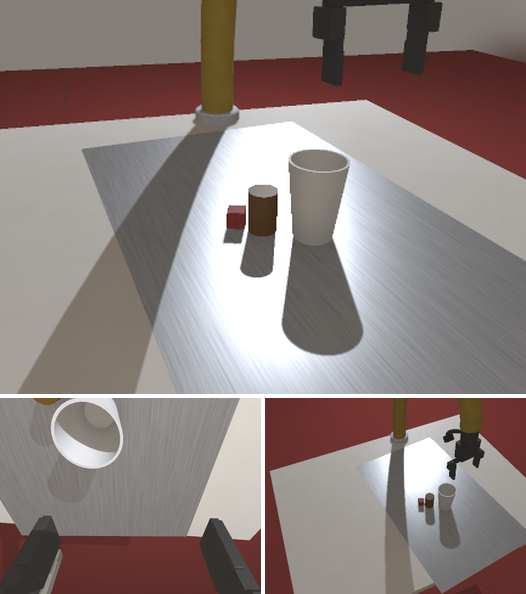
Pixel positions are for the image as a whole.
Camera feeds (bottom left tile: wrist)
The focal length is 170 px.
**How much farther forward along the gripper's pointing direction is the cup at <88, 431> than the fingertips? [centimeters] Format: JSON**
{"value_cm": 16.4}

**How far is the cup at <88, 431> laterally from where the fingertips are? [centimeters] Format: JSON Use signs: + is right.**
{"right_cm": -6.0}

